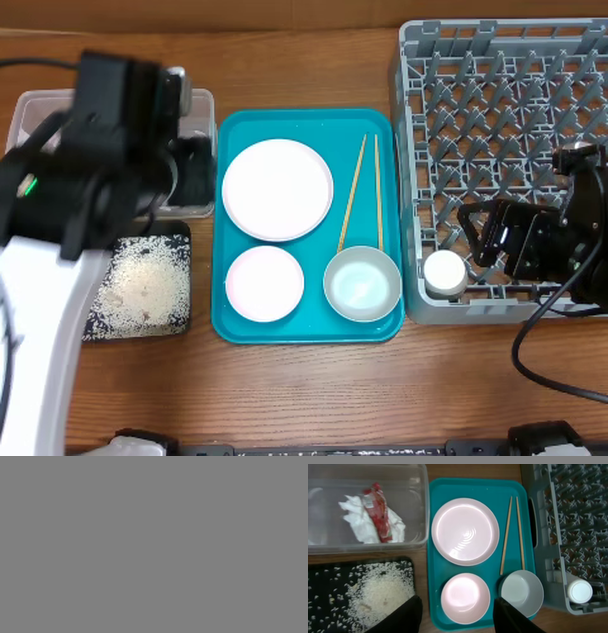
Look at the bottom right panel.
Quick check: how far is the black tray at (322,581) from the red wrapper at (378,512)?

0.212 metres.

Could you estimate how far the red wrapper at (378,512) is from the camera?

0.360 metres.

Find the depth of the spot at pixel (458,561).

0.408 metres.

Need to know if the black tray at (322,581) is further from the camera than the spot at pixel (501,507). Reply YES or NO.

NO.

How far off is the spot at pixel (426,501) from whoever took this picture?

0.324 metres.

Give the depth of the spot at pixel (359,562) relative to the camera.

0.377 metres.

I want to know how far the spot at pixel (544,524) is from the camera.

0.415 metres.

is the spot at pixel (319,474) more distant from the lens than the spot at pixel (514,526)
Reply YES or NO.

NO.

